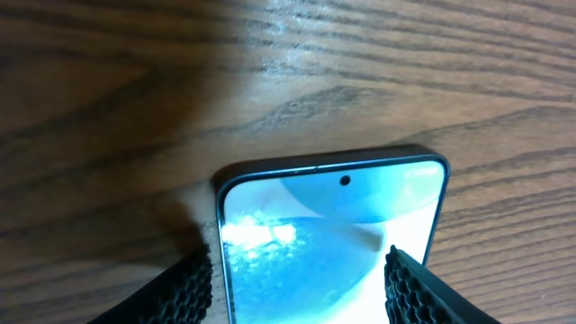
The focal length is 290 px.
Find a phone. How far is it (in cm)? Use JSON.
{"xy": [317, 211], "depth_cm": 9.0}
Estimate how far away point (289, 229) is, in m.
0.090
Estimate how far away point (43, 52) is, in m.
0.063
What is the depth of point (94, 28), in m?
0.063
